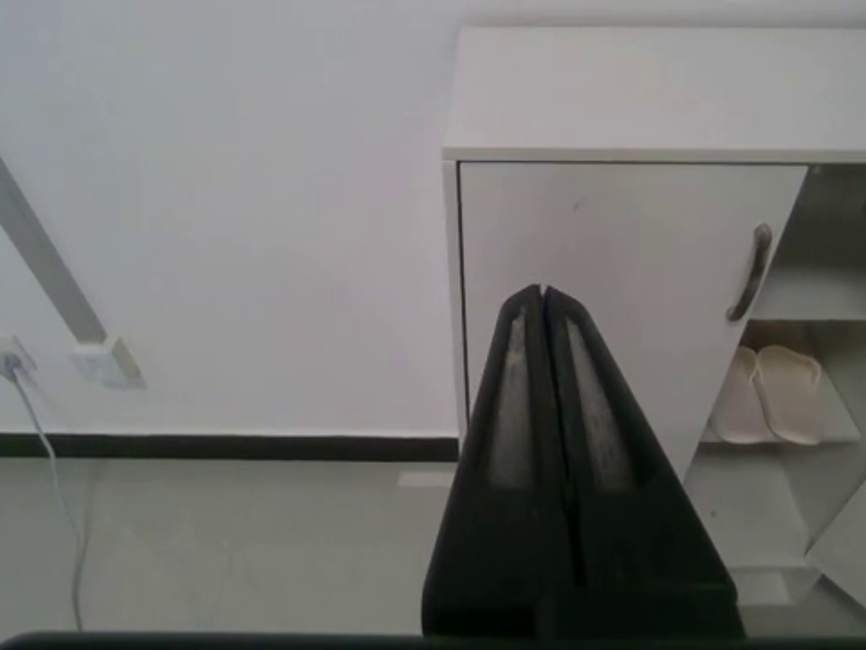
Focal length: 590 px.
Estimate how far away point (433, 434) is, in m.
1.177
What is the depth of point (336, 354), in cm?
102.0
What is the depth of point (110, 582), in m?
1.057
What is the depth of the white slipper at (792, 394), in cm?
88.5
